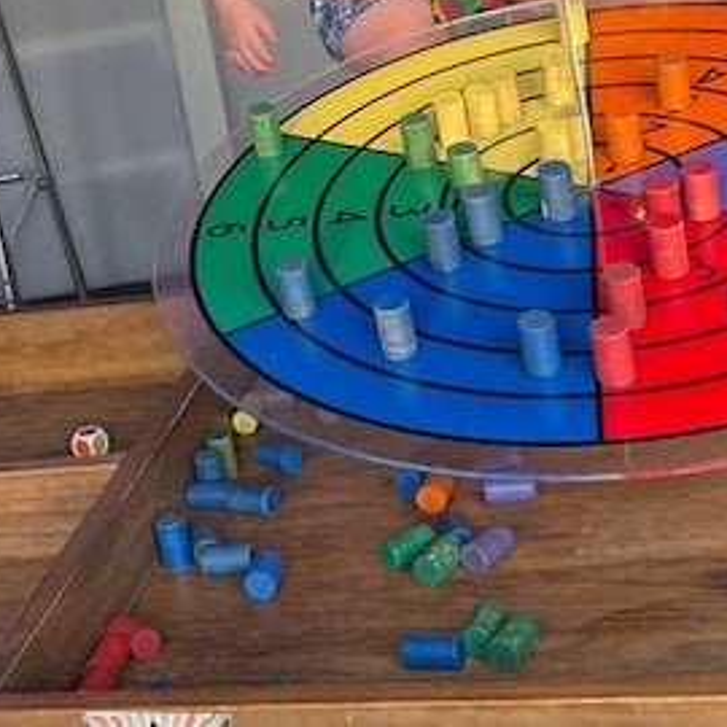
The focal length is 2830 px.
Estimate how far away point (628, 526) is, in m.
1.796
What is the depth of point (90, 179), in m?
3.913
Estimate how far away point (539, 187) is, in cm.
180.8
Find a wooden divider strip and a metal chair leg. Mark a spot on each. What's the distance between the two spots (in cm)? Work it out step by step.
Wooden divider strip: pixel (103, 558), depth ≈ 179.8 cm
Metal chair leg: pixel (39, 154), depth ≈ 370.1 cm
Difference across the image ≈ 55.0 cm
Depth difference = 370.1 - 179.8 = 190.3 cm
Straight-line distance = √(difference across the image² + depth difference²) = √(55.0² + 190.3²) = 198.1 cm
